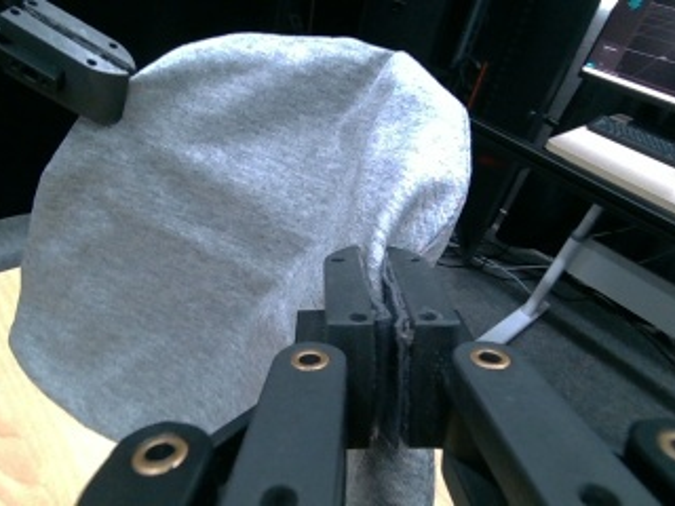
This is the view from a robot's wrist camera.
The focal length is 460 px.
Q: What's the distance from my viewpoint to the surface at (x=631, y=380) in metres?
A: The camera is separated from the surface at (x=631, y=380) by 1.59 m.
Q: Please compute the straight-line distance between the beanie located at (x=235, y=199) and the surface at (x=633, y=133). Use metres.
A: The distance of the beanie located at (x=235, y=199) from the surface at (x=633, y=133) is about 1.37 m.
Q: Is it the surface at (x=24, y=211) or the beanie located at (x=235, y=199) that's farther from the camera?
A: Comparing how far the surface at (x=24, y=211) and the beanie located at (x=235, y=199) are from the camera, the farther is the surface at (x=24, y=211).
